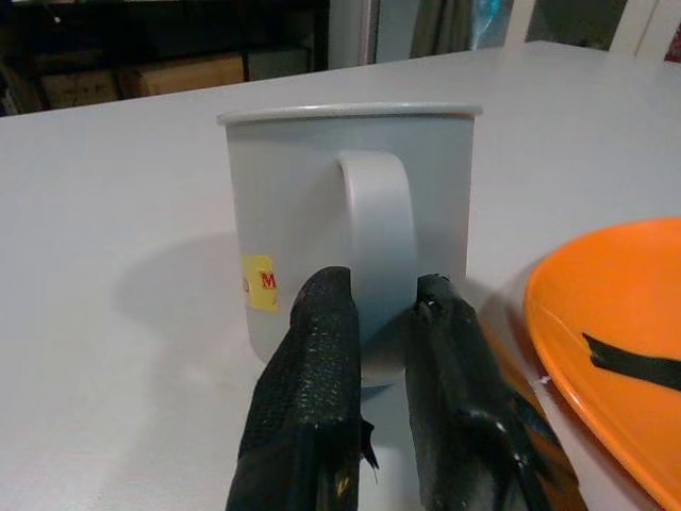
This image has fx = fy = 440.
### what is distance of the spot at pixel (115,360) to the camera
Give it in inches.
6.6 in

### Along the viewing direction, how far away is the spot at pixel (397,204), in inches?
3.4 in

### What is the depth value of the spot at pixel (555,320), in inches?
6.9 in

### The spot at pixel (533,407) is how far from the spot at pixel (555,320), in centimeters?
12.3 cm

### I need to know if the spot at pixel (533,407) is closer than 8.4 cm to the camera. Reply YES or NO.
YES

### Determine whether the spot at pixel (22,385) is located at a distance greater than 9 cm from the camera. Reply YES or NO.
YES

